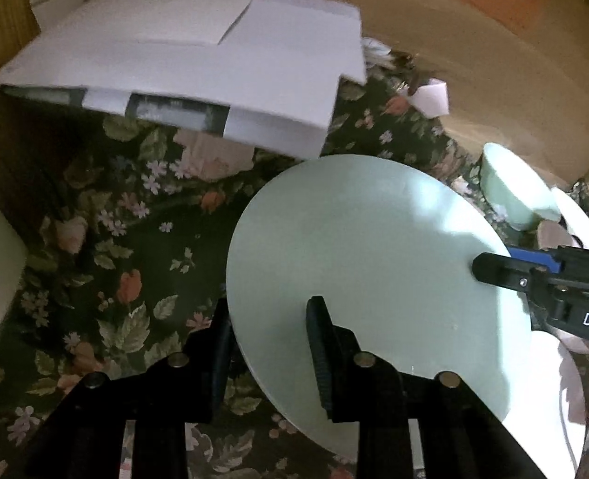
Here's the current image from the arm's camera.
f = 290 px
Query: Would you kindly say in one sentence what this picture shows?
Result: It shows a pale green round plate among black gripper fingers over a dark floral cloth, with other pale dishes partly in view on the right.
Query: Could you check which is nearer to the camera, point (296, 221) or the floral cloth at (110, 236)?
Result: Point (296, 221)
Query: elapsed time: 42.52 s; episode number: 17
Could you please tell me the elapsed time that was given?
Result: 42.52 s
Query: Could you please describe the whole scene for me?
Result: A large, pale green round plate is held tilted among black gripper fingers above a dark cloth printed with flowers and leaves. A white, flat-topped object sits at the upper left, and several pale dishes are partly visible along the right side. A brown wooden-looking surface shows at the top of the photo.
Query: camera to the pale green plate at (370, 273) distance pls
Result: 15.0 cm
